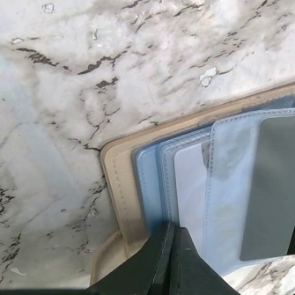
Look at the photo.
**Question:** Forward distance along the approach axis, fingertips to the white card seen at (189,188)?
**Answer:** 0.01 meters

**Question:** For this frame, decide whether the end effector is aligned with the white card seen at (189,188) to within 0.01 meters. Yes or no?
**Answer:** No

